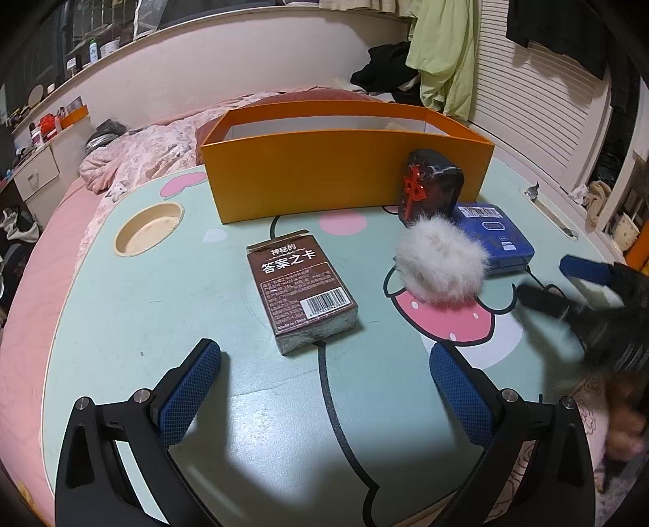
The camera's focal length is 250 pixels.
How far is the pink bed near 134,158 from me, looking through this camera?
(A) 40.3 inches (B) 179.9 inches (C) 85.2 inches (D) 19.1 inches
(D) 19.1 inches
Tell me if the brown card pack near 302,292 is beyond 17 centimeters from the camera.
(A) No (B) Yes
(A) No
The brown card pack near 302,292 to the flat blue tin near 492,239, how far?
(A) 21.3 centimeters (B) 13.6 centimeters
(B) 13.6 centimeters
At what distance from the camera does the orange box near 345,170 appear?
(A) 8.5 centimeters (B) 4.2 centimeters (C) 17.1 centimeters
(C) 17.1 centimeters
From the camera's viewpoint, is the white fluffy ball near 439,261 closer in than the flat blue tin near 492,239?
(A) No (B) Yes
(B) Yes
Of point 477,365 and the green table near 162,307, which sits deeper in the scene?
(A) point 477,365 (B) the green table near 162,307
(B) the green table near 162,307
